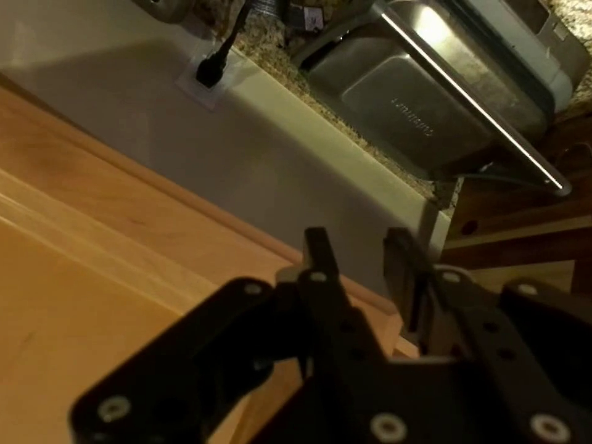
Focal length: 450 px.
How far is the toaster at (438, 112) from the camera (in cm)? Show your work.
Actual size: about 23.2 cm
Edge pixels: (400, 163), (498, 37)
Apparent size = sqrt((498 - 400)^2 + (163 - 37)^2) = 160 px
Distance = focal length * actual size / apparent size = 450 * 23.2 / 160 = 65.2 cm
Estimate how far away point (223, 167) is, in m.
0.68
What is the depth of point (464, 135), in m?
0.60
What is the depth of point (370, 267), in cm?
78.0
